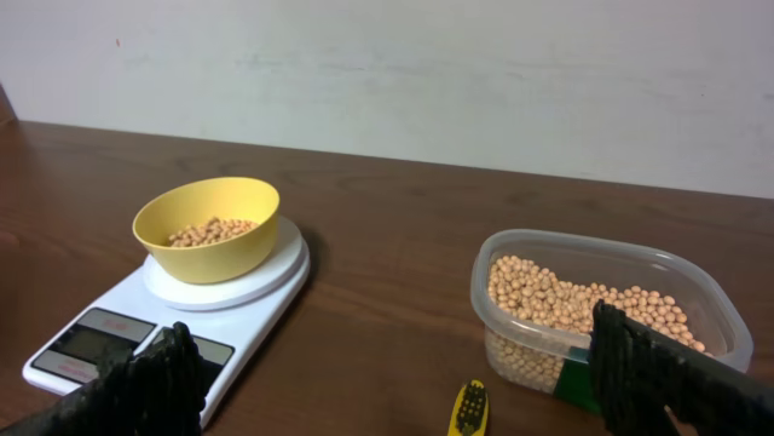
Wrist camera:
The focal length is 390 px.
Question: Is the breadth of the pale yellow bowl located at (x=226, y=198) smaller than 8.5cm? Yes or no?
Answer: no

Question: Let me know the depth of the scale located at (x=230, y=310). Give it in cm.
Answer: About 31.8cm from the camera.

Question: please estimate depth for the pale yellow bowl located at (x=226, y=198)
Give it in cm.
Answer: It's roughly 38.6cm from the lens.

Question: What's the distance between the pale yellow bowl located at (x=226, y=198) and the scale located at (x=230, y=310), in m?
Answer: 0.120m or so.

